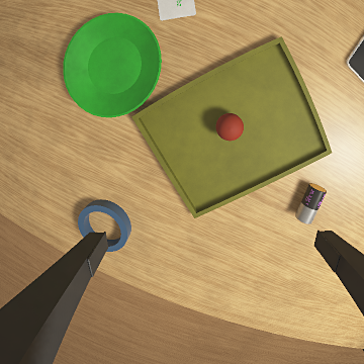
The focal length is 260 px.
Operator: Need depth of the battery at (x=311, y=203) from the camera. [centimeters] A rough figure will do. Number only.
Robot: 37
Operator: Need depth of the plate at (x=112, y=65) from the camera. [centimeters] A rough figure will do. Number only.
Robot: 36
Operator: Need depth of the spot at (x=71, y=180) from the camera. [centimeters] A rough figure will do. Number only.
Robot: 45
Operator: Need depth of the tray at (x=265, y=140) from the camera. [centimeters] A rough figure will do. Number only.
Robot: 37
